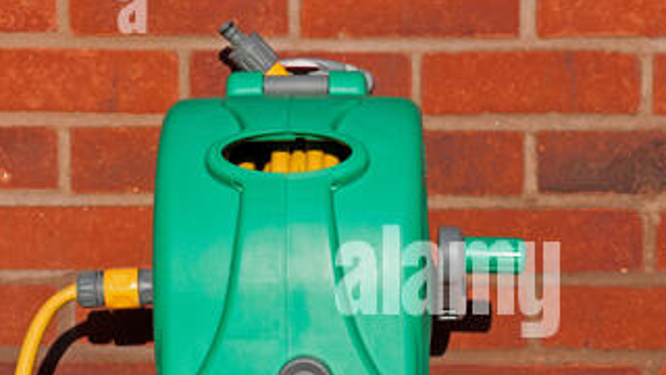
- Give an estimate of the overall length of the brick at (x=371, y=61). Answer in metres. A rough figure will do.
- Best guess, 0.2 metres.
- is the hose end fitting at (x=115, y=288) thinner than 0.02 metres across
- no
- the brick at (x=371, y=61) vs the green hose reel at (x=296, y=292), which is further away
- The brick is deeper.
- i wonder if the grey spray nozzle at (x=248, y=51) is wider than 0.02 metres
- yes
